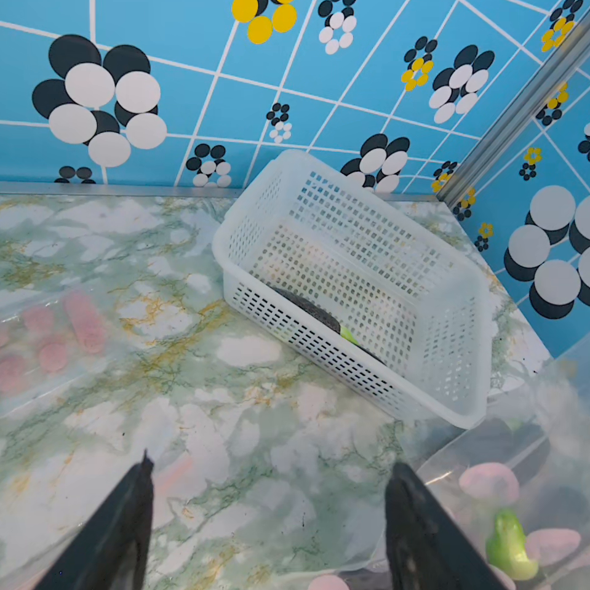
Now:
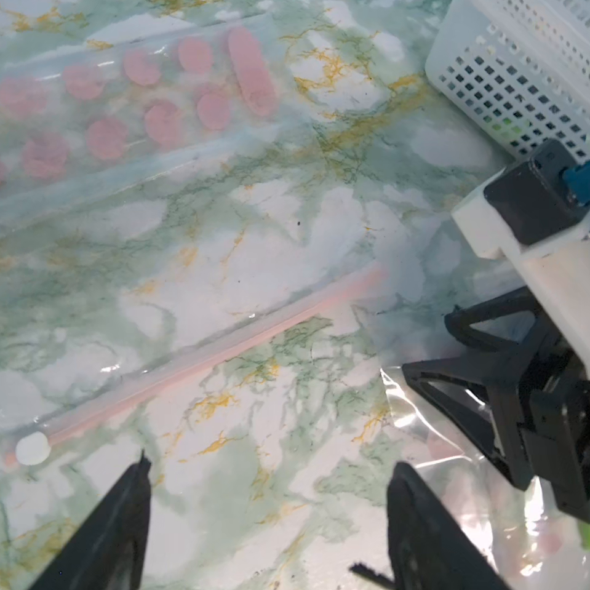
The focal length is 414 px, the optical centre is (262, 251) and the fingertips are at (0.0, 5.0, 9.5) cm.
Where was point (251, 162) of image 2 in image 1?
[83, 391]
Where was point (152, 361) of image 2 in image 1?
out of view
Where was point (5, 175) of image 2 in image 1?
out of view
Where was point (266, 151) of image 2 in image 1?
[96, 380]
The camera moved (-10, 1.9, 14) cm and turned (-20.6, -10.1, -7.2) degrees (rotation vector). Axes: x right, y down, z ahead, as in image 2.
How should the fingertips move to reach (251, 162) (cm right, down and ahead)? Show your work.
Match in image 1: (83, 391)
Lens distortion: small
With the camera's turn undone = (83, 391) rotated by (20.6, 10.1, 7.2) degrees = (165, 217)
Shift in x = 165 − 251 = -86 px
Pixels from centre = 165 − 262 = -97 px
Depth = (focal length × move right − pixels from centre × move ahead) / shift = (414 × (-10) − (-97) × 14) / (-86) = (-4140 − (-1358)) / (-86) = -2782 / (-86) = 32.3 cm
Right of the camera ≈ -0.8 cm
Down from the camera ≈ -6.5 cm
Offset = (right, down, depth) − fingertips = (-0.8, -6.5, 32.3) − (0.0, 5.0, 9.5) = (-0.8, -11.5, 22.8) cm
Would the fingertips close on that exact spot? no
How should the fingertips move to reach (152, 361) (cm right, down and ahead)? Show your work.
Match in image 1: out of view, so can't triangulate
Estimated depth ≈ 26.5 cm
Right of the camera ≈ -7.0 cm
Down from the camera ≈ 6.6 cm
Offset = (right, down, depth) − fingertips = (-7.0, 6.6, 26.5) − (0.0, 5.0, 9.5) = (-7.0, 1.6, 17.0) cm
Would the fingertips close on that exact spot? no
